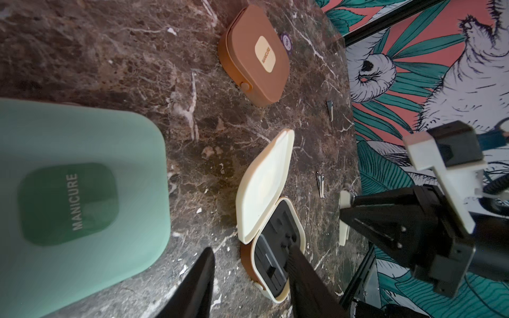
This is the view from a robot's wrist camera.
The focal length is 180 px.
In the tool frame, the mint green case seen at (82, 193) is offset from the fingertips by ninety-nine millimetres left, twenty-one millimetres up and twenty-two millimetres forward.
